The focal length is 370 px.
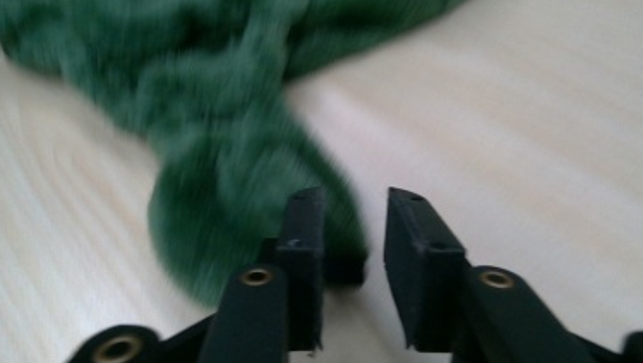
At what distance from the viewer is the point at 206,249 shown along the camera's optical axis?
0.378ft

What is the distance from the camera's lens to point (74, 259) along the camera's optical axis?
145mm

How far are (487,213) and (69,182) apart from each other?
0.179 meters

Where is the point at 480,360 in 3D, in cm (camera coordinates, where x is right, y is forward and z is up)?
(2.7, 6.2, -3.0)

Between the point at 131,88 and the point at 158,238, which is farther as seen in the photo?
the point at 131,88

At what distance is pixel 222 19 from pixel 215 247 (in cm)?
11.9

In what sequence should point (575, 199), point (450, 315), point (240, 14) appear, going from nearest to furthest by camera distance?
point (450, 315)
point (575, 199)
point (240, 14)

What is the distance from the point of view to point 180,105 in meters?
0.158

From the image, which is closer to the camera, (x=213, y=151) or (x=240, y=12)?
(x=213, y=151)

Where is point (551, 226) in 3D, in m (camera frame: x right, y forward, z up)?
(0.088, 0.143, -0.017)

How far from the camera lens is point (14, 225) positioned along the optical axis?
0.154 metres

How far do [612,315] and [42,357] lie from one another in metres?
0.196

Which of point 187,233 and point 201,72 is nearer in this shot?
point 187,233

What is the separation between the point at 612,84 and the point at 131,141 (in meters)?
0.230

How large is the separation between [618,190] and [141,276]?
0.190 m

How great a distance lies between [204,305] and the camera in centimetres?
11.4

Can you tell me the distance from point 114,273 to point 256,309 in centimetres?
10.8

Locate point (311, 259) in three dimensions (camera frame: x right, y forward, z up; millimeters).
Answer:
(-2, 71, -15)

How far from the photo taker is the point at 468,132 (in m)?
0.167

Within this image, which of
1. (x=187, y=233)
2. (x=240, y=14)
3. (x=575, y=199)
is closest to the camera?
(x=187, y=233)

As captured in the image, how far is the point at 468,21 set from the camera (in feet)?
0.679

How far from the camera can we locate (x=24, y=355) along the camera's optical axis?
127 millimetres

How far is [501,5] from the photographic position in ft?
0.697
